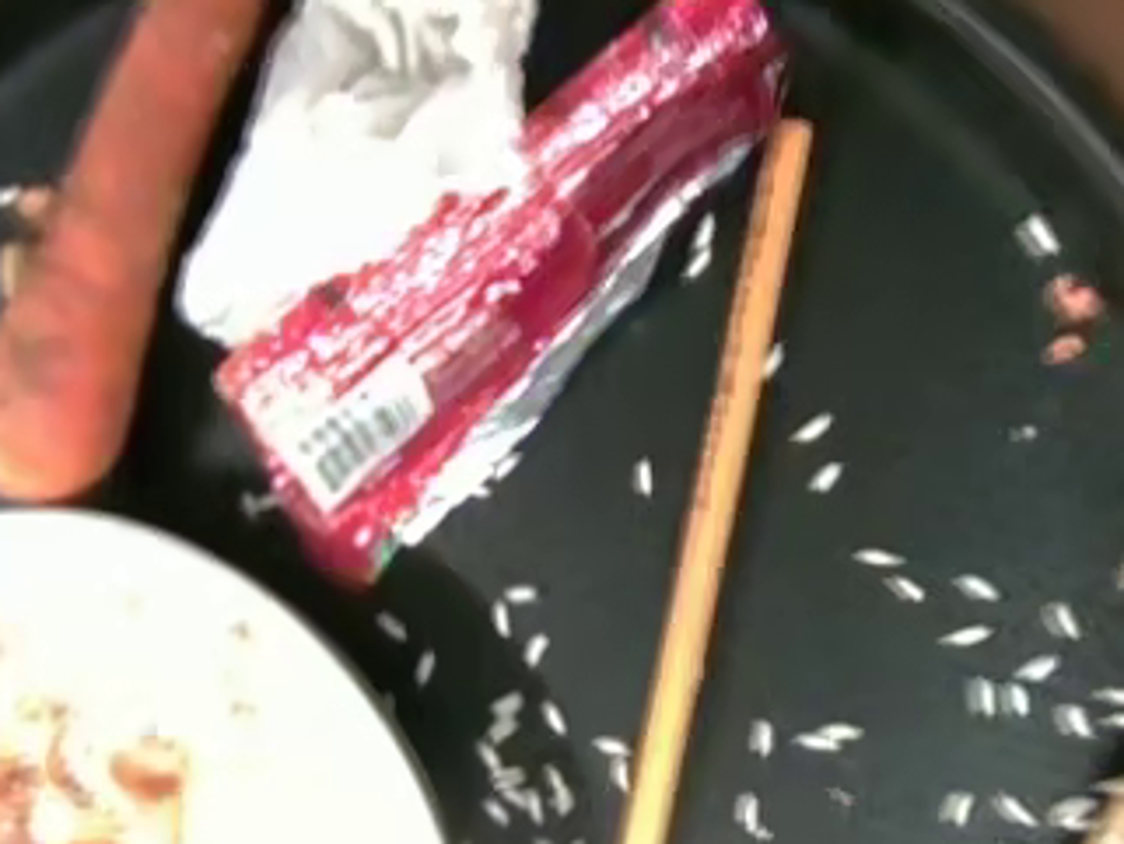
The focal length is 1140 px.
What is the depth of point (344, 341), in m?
0.229
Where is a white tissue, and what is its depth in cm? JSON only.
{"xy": [383, 127], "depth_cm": 20.4}
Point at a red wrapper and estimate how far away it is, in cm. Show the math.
Position in the image: (390, 390)
Opposite edges: (273, 489), (782, 67)
Size in the image = sqrt((782 - 273)^2 + (489 - 67)^2) = 661 px
True size: about 13.1 cm
Depth = focal length * true size / size in the image = 1140 * 13.1 / 661 = 22.6 cm
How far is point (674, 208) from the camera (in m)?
0.210
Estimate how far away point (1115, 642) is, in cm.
21.0
